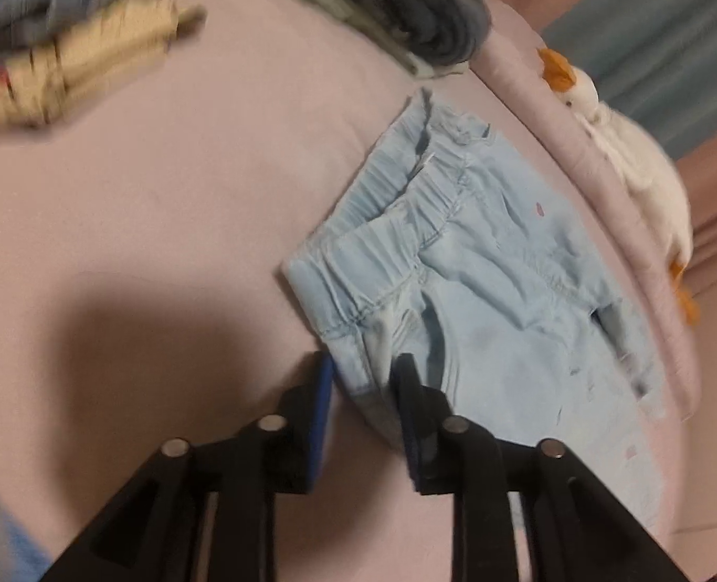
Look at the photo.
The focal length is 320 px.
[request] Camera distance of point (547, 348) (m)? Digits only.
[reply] 0.199
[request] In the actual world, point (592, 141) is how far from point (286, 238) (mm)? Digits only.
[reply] 622
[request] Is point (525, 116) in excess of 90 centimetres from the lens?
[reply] no
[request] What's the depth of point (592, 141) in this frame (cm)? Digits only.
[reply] 44.3
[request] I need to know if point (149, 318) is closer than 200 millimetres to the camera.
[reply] yes
